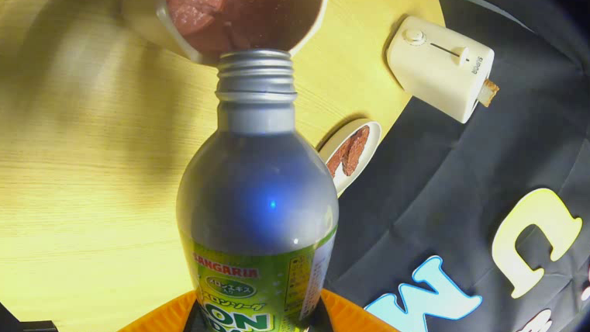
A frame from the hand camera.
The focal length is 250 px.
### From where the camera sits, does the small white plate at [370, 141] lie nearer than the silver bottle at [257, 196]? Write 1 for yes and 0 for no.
0

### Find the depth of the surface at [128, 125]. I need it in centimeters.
Its depth is about 19.6 cm.

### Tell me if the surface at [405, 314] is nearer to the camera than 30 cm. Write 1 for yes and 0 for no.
0

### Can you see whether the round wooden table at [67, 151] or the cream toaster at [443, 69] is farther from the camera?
The cream toaster is the farther one.

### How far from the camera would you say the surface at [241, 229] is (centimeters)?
The surface at [241, 229] sits about 7.2 cm away.

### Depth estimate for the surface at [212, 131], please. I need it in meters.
I'd estimate 0.269 m.

